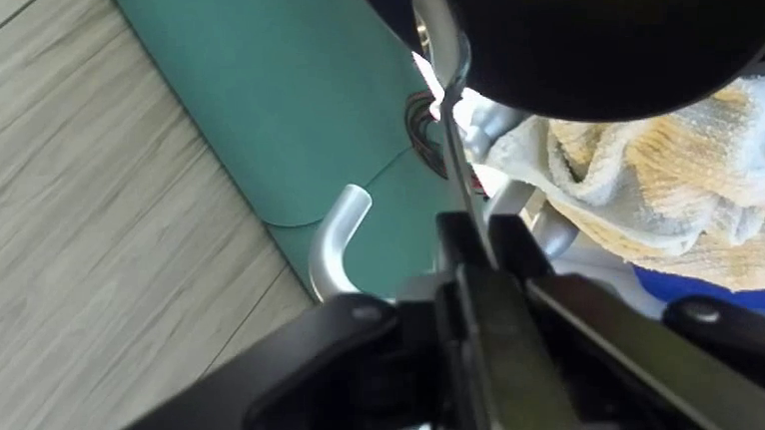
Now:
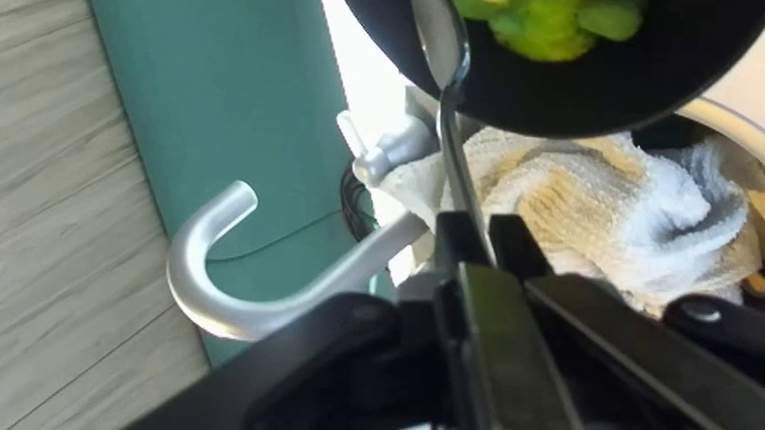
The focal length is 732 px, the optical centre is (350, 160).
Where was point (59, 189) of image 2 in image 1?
[146, 196]
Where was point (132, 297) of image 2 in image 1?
[238, 280]
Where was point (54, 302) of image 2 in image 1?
[172, 299]
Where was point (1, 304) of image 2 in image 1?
[126, 313]
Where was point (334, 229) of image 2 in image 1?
[409, 167]
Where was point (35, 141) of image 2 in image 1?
[112, 158]
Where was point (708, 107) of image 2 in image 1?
out of view
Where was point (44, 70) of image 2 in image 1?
[101, 90]
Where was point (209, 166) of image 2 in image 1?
[277, 138]
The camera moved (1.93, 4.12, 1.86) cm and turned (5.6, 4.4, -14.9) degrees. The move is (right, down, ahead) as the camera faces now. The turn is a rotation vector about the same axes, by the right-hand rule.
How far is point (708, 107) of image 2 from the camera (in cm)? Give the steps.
Match in image 1: out of view, so can't triangulate
Depth ≈ 30.3 cm
